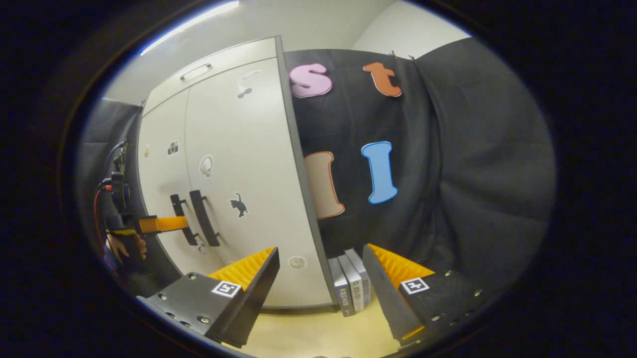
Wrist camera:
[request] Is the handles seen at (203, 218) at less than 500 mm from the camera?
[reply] yes
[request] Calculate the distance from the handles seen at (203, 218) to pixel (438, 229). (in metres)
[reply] It comes to 1.020 m.
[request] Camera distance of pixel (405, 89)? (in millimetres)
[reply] Its depth is about 566 mm.
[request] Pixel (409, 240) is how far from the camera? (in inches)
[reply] 28.4 in or so.
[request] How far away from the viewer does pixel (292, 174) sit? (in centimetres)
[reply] 30.4 cm or so.
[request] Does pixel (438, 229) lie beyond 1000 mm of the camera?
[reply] no
